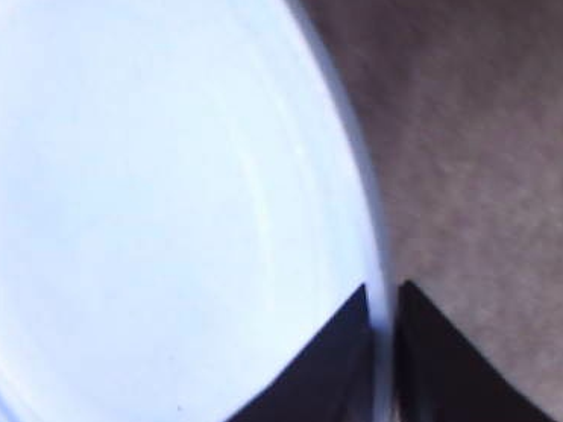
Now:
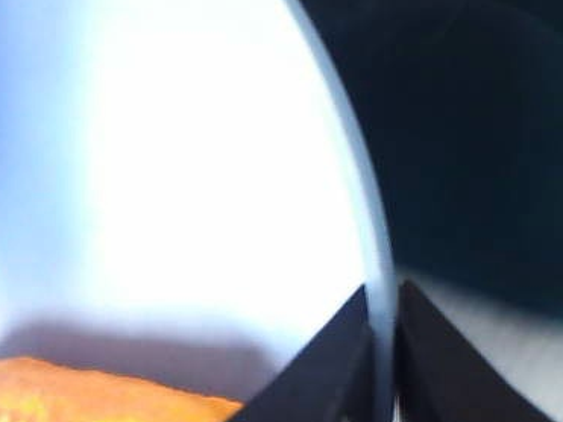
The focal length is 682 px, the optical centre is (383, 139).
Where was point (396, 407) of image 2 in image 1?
on the gripper
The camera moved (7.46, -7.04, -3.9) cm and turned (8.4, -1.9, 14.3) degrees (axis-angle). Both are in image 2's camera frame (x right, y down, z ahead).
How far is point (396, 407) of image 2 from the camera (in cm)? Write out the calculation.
Match in image 1: it moves with the camera, so can't triangulate
Estimated depth: about 10.7 cm
